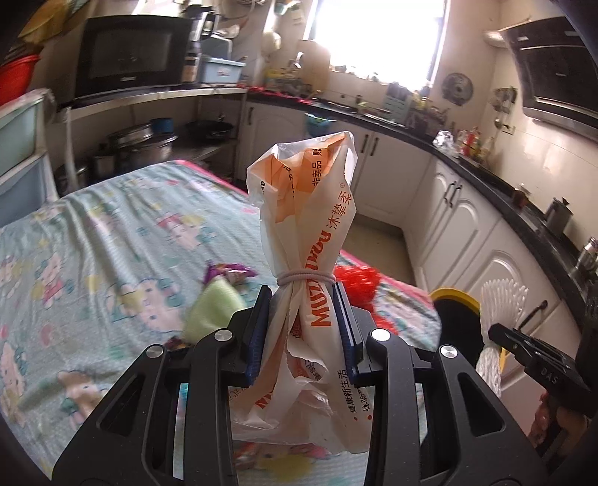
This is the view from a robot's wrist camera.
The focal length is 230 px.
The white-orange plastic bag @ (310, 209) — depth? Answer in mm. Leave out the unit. 114
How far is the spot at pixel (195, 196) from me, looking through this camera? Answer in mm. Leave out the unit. 460
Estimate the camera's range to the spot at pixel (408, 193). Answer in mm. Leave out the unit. 1402
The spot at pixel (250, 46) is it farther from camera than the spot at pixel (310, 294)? yes
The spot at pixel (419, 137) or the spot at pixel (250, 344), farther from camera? spot at pixel (419, 137)
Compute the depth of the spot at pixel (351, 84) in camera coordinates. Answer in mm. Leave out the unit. 1548
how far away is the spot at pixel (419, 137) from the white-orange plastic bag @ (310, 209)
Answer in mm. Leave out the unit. 1674
